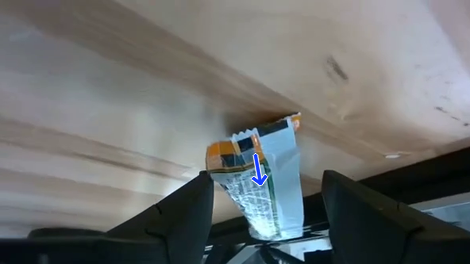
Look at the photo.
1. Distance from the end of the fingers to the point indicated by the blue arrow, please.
0.7 centimeters
